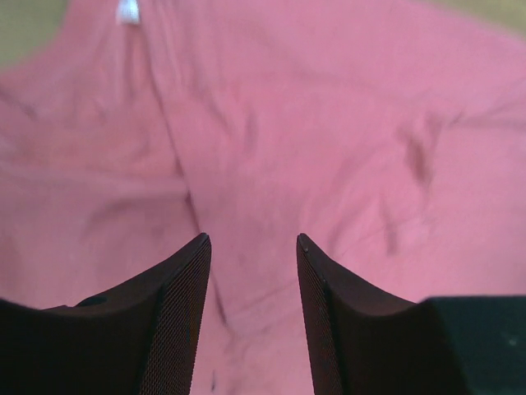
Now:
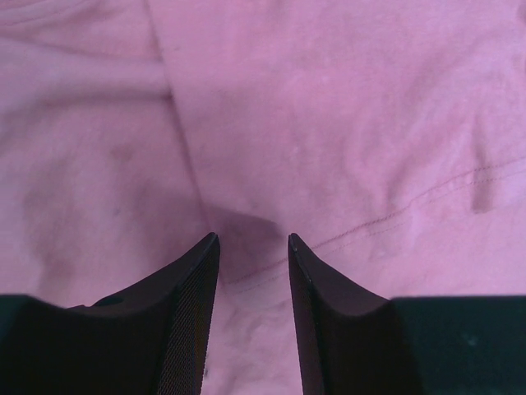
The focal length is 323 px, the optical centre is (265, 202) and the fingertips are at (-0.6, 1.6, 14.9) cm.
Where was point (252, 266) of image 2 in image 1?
[245, 300]
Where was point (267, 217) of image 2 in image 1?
[251, 268]
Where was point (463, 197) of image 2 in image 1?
[379, 245]
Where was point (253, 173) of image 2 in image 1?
[240, 239]
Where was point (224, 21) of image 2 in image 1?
[220, 151]
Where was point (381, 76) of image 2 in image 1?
[316, 175]
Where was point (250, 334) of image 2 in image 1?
[243, 354]
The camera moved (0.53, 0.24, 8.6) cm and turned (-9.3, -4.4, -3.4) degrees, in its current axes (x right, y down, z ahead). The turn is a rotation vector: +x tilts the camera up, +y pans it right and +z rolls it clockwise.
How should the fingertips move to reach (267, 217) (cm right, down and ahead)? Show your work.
In image 1: (251, 268)
Lens distortion: small
Without the rotation = (251, 268) rotated by (9.3, 4.4, 3.4) degrees = (274, 214)
Parallax in x = 274 - 267 = 7 px, too small to triangulate
Depth ≈ 16.0 cm
Right of the camera = (x - centre x) × depth / focal length = (267 - 265) × 16.0 / 323 = 0.1 cm
Down from the camera = (y - centre y) × depth / focal length = (217 - 202) × 16.0 / 323 = 0.7 cm
From the fingertips = (right, down, depth) - fingertips = (0.1, 0.7, 16.0) - (-0.6, 1.6, 14.9) = (0.7, -0.9, 1.1) cm
Between the fingers? maybe
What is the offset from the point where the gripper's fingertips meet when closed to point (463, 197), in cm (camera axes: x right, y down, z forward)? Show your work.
In image 1: (379, 245)
Lens distortion: small
Without the rotation = (379, 245) rotated by (9.3, 4.4, 3.4) degrees = (405, 200)
Parallax in x = 405 - 463 = -58 px
Pixels from centre = 405 - 265 = 140 px
Depth = (focal length × move right - pixels from centre × move ahead) / parallax = (323 × 0.53 - 140 × 8.6) / (-58) = (171.19 - 1204) / (-58) = -1032.81 / (-58) = 17.8 cm
Right of the camera = (x - centre x) × depth / focal length = (463 - 265) × 17.8 / 323 = 10.9 cm
Down from the camera = (y - centre y) × depth / focal length = (197 - 202) × 17.8 / 323 = -0.3 cm
From the fingertips = (right, down, depth) - fingertips = (10.9, -0.3, 17.8) - (-0.6, 1.6, 14.9) = (11.5, -1.9, 2.9) cm
Between the fingers? no
